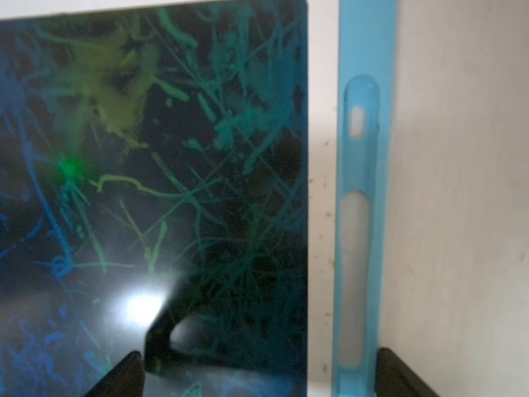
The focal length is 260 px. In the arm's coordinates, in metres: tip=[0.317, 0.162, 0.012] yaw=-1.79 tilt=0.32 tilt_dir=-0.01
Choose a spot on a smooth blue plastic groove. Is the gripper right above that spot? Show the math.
Smooth blue plastic groove: pixel (360, 158)
Going straight down, the gripper lands at: (251, 369)
Offset right in the picture ≈ 0.032 m
Offset up in the picture ≈ 0.071 m
Picture right, in the arm's axes = (cos(yaw), sin(yaw)) = (cos(-1.79), sin(-1.79)) = (-0.217, -0.976)
Picture up, in the arm's axes = (-sin(yaw), cos(yaw)) = (0.976, -0.217)
Move = offset right · picture right + offset up · picture up = 0.032 · (-0.217, -0.976) + 0.071 · (0.976, -0.217) = (0.062, -0.047) m
Target = tip + move = (0.317, 0.162) + (0.062, -0.047) = (0.379, 0.115) m
Length of the move = √(0.062² + (-0.047)²) = 0.078 m
Lined up (within 0.02 m)? 0.078 ≥ 0.02, so no
